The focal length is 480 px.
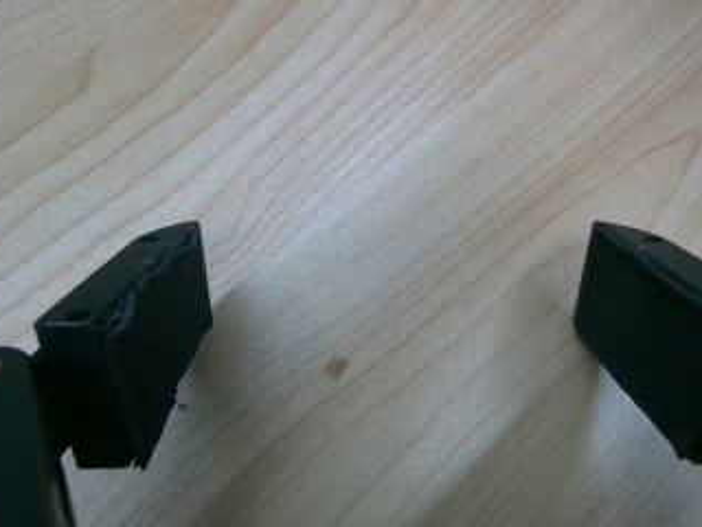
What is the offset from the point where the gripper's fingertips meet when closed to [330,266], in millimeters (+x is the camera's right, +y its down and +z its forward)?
(-12, 5, 2)

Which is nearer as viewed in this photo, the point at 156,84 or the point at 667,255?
the point at 667,255

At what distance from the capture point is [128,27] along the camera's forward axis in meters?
0.141

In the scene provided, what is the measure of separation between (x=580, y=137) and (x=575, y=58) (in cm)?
2.9

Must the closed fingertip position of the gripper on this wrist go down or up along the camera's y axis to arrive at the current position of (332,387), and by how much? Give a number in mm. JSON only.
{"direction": "down", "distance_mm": 30}

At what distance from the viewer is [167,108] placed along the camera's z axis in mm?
128

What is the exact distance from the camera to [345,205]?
0.116 m

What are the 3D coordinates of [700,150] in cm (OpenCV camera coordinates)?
(9.2, -3.0, 12.2)

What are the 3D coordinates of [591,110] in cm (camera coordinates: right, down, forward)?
(6.5, -4.1, 12.7)

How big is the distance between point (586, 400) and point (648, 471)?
0.017m

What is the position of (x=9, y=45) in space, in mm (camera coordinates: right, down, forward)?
(-98, -63, 139)

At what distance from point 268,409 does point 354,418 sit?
1.7 cm

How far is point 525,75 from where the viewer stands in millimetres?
132

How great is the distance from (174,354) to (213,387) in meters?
0.024

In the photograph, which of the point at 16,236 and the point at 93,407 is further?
the point at 16,236

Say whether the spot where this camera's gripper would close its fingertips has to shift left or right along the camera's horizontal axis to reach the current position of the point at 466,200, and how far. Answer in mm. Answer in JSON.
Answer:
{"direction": "right", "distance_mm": 21}

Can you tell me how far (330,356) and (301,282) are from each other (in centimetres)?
1.8

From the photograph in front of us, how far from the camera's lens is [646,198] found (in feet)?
0.381

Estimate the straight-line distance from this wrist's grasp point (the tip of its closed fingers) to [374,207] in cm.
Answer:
1.2

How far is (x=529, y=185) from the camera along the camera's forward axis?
118 mm

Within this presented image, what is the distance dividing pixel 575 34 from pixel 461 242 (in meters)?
0.080

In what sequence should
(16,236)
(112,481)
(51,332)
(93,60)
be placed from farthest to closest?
(93,60)
(16,236)
(112,481)
(51,332)

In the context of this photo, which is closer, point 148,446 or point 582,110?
point 148,446

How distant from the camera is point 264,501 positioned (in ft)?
0.295

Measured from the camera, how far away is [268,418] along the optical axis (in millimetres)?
96

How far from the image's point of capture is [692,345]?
0.067 metres

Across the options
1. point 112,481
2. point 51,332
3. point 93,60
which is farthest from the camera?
point 93,60
